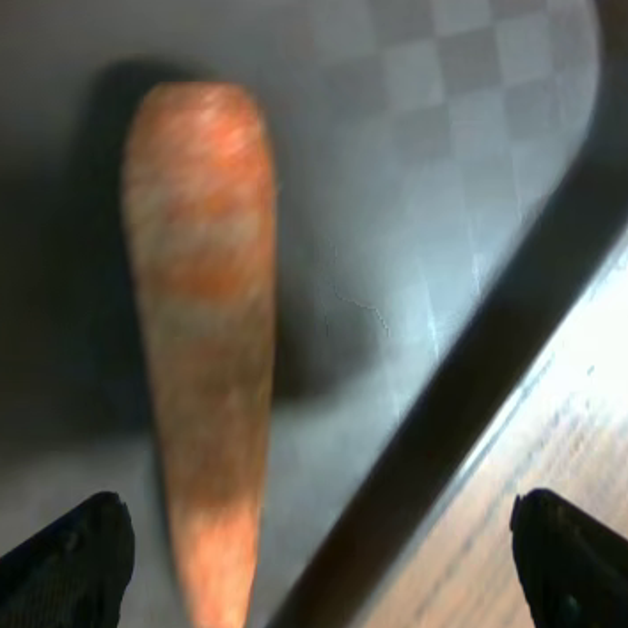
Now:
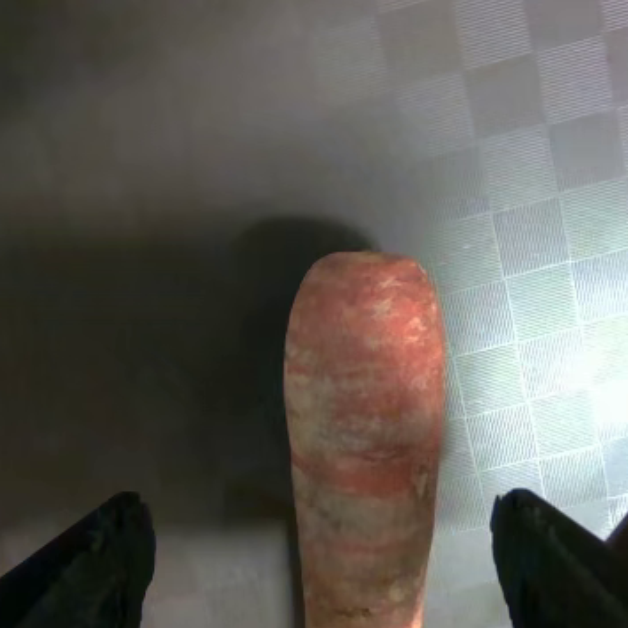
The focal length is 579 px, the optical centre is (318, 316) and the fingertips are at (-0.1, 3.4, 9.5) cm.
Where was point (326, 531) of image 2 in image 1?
[167, 342]
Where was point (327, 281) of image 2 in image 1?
[157, 99]
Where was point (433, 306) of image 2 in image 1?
[257, 126]
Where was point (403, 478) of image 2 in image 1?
[234, 282]
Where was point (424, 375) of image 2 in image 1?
[247, 185]
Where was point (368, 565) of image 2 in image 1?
[206, 369]
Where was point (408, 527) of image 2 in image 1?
[242, 334]
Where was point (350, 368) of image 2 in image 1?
[178, 173]
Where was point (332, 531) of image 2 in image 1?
[173, 340]
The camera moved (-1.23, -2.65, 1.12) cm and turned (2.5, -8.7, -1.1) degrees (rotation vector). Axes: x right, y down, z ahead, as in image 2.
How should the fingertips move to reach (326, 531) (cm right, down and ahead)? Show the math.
Same point in image 1: (167, 342)
Lens distortion: small
With the camera's turn undone = (167, 342) rotated by (-2.5, 8.7, 1.1) degrees = (257, 364)
Parallax in y = 364 - 531 = -167 px
Pixels from centre = 364 - 316 = 48 px
Depth = (focal length * move down - pixels from centre * move ahead) / parallax = (579 * (-2.65) - 48 * 1.12) / (-167) = (-1534.35 - 53.76) / (-167) = -1588.11 / (-167) = 9.5 cm
Right of the camera = (x - centre x) * depth / focal length = (326 - 318) * 9.5 / 579 = 0.1 cm
Down from the camera = (y - centre y) * depth / focal length = (531 - 316) * 9.5 / 579 = 3.5 cm
Offset = (right, down, depth) - fingertips = (0.1, 3.5, 9.5) - (-0.1, 3.4, 9.5) = (0.2, 0.1, 0.0) cm
Between the fingers? yes
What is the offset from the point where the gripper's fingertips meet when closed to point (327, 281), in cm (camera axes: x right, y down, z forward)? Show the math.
Same point in image 1: (157, 99)
Lens distortion: small
With the camera's turn undone = (157, 99) rotated by (-2.5, 8.7, 1.1) degrees = (254, 131)
Parallax in y = 131 - 281 = -150 px
Pixels from centre = 131 - 316 = -185 px
Depth = (focal length * move down - pixels from centre * move ahead) / parallax = (579 * (-2.65) - (-185) * 1.12) / (-150) = (-1534.35 - (-207.2)) / (-150) = -1327.15 / (-150) = 8.8 cm
Right of the camera = (x - centre x) * depth / focal length = (327 - 318) * 8.8 / 579 = 0.1 cm
Down from the camera = (y - centre y) * depth / focal length = (281 - 316) * 8.8 / 579 = -0.5 cm
Offset = (right, down, depth) - fingertips = (0.1, -0.5, 8.8) - (-0.1, 3.4, 9.5) = (0.2, -3.9, -0.7) cm
Between the fingers? no
